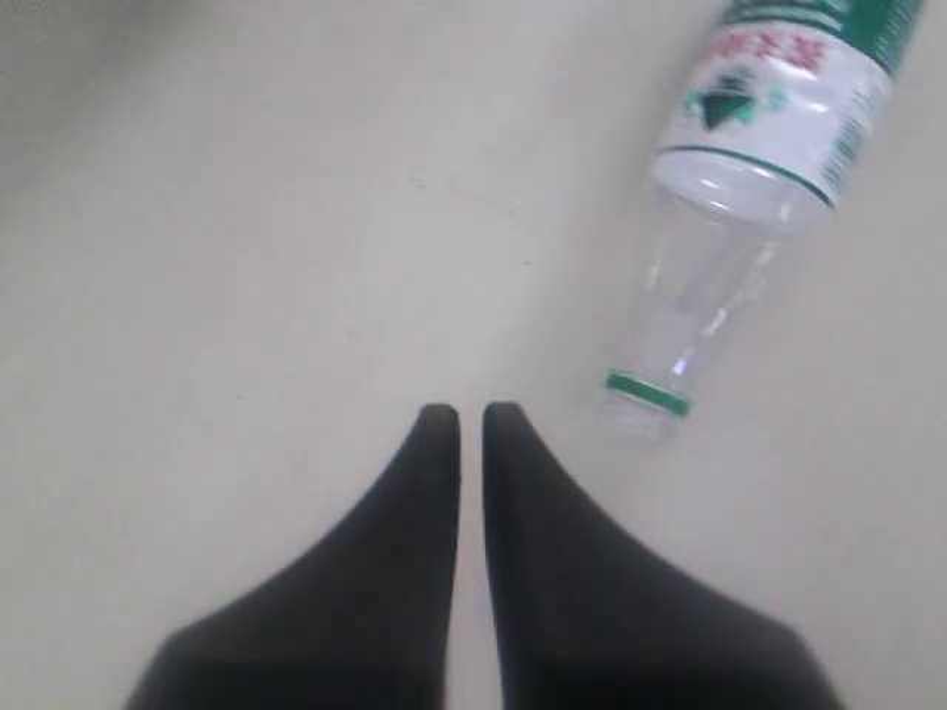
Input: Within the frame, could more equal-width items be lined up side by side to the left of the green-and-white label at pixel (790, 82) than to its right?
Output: yes
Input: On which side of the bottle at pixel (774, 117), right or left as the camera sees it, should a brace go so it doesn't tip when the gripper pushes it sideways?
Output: right
